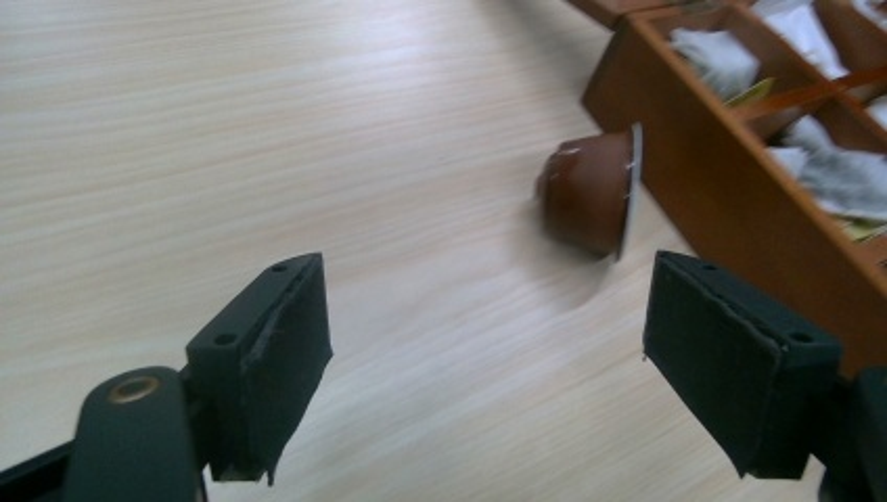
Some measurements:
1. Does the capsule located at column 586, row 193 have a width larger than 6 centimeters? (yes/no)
no
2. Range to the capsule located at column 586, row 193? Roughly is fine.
0.17 meters
